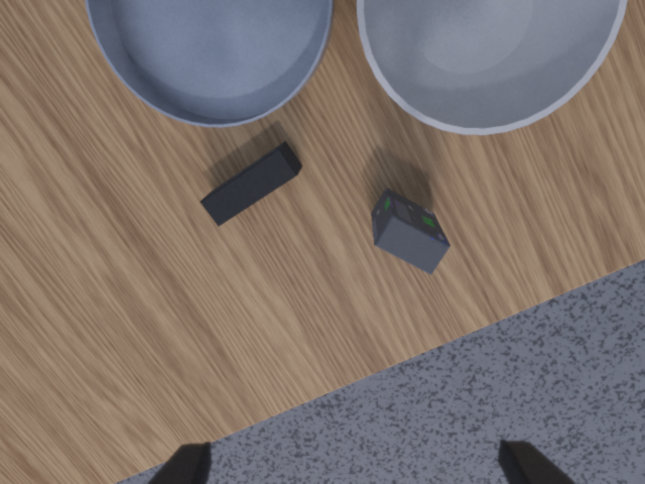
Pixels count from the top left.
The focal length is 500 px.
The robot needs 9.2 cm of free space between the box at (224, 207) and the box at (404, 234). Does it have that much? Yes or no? No.
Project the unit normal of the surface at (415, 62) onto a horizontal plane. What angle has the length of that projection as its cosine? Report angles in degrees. 51°.
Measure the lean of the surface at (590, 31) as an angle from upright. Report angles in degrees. 19°.
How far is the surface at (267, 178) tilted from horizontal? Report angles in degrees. 0°.
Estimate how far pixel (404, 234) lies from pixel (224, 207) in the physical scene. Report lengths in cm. 9.9 cm.
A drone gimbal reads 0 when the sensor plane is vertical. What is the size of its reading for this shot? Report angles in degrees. 70°.
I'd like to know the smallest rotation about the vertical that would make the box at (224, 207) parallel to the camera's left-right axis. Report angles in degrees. 34°.
